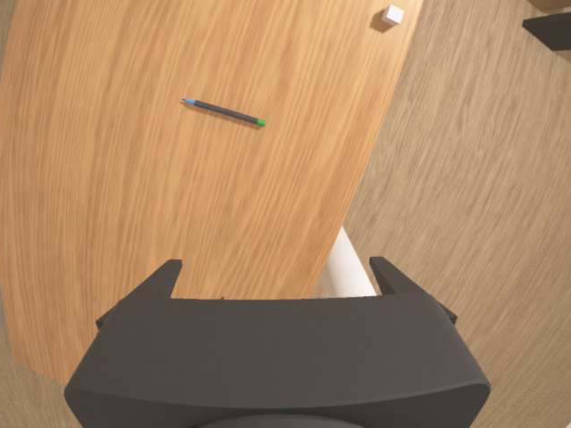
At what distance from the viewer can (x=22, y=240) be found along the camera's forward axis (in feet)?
1.548

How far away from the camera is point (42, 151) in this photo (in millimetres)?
420

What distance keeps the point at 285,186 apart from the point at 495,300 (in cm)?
166.4

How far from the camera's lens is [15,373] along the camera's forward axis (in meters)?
1.664

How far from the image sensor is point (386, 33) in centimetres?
38.9

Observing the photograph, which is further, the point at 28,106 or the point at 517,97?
the point at 517,97

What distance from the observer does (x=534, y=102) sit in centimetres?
116.3

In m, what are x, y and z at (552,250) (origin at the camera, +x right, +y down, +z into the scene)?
(1.518, 0.203, 1.445)

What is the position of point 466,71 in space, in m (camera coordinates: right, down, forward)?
(0.738, -0.574, 1.122)

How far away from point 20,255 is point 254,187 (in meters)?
0.472

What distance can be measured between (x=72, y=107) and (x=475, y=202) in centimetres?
149.5

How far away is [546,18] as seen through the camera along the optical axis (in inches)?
34.62

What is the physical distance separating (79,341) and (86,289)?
149 mm

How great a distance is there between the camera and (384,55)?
400mm

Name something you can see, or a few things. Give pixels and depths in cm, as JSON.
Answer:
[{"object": "block", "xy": [393, 15], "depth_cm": 36.2}, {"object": "pen", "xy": [227, 111], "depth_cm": 41.2}]

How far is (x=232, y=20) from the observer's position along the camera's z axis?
377mm
